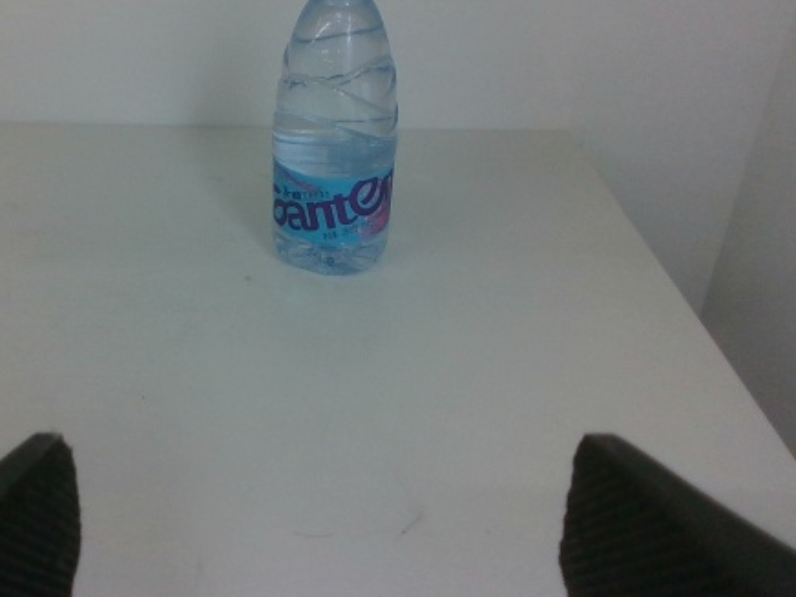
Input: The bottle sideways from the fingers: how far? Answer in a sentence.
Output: Taken left-right from the claw, the bottle is located 1.7 cm to the right.
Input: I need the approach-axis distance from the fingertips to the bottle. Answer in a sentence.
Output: The forward offset of the bottle from the gripper's fingertips along the approach axis is 31.1 cm.
